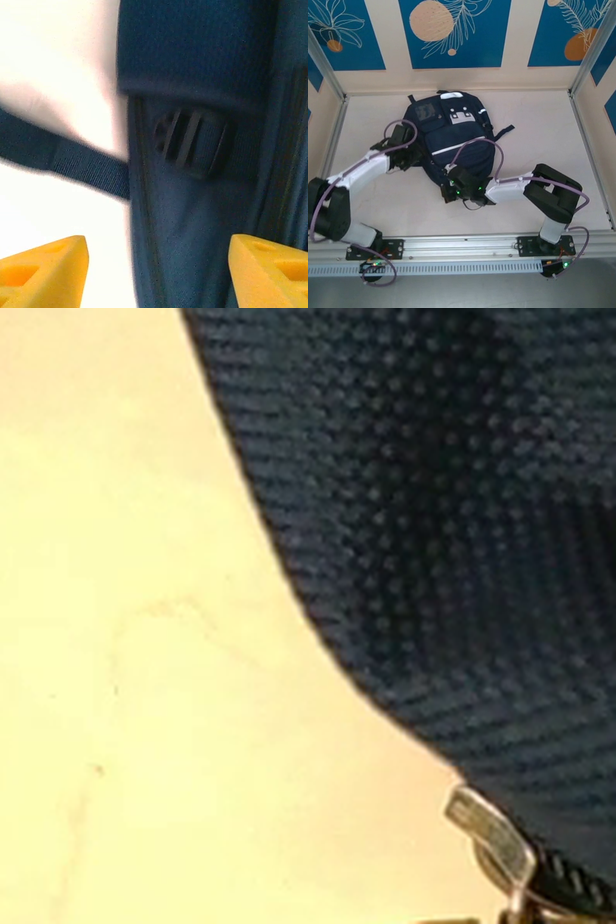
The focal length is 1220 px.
### Please estimate how far the spot at pixel (614, 612) lies from the spot at pixel (311, 668). (Unit: cm)
6.6

### Please estimate how far the spot at pixel (605, 808) lies from the spot at pixel (205, 417). (Unit: cm)
8.8

### Please estimate how far the spot at pixel (165, 662) lies from the spot at pixel (44, 675). (Unit: cm)
2.0

### Could you estimate how far the spot at pixel (44, 675) is from the camera in cm?
15.7

### Checking: how far is the spot at pixel (614, 612) from my camera right now in cm?
7.0

